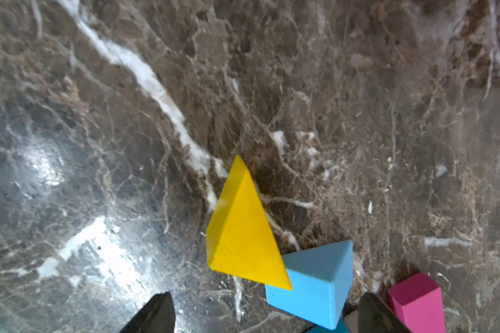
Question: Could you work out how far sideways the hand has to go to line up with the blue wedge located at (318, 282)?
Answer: 1.1 in right

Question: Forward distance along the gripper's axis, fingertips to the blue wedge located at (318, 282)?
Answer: about 0.9 in

